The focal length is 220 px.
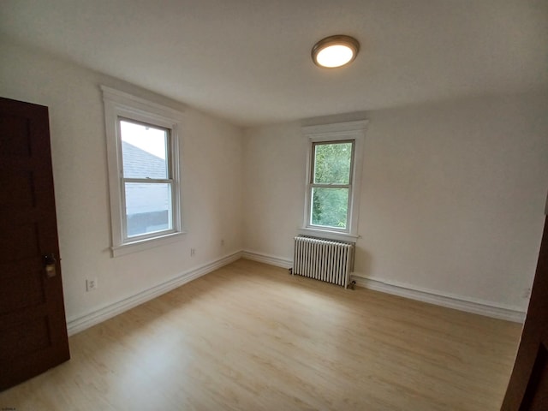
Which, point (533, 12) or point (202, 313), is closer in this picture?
point (533, 12)

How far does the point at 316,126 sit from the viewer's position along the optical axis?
3.17m

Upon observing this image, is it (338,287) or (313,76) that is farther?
(338,287)

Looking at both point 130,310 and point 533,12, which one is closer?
point 533,12

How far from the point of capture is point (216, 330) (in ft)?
6.91

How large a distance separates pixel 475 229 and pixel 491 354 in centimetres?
123

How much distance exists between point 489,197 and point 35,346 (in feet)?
14.1

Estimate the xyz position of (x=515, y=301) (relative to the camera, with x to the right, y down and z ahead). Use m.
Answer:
(2.61, 1.04, 2.32)

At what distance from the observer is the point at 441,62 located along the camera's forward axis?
1.70 m

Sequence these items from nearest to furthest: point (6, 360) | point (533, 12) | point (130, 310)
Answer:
point (533, 12) → point (6, 360) → point (130, 310)

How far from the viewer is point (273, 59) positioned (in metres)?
1.72

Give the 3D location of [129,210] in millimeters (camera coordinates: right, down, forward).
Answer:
(-1610, 53, 2406)

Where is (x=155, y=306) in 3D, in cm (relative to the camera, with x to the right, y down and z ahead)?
(-136, 116, 248)

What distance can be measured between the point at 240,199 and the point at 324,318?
2435 millimetres

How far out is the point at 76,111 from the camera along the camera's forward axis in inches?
75.5

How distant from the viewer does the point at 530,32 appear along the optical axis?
1.34m

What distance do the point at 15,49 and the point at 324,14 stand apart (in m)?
2.24

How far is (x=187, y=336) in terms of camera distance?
202 cm

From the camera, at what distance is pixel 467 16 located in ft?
4.07

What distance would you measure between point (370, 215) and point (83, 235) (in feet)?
10.7

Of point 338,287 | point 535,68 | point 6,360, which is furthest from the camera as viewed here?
point 338,287

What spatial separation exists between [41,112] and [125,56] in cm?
74

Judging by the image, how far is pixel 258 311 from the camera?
2438 mm
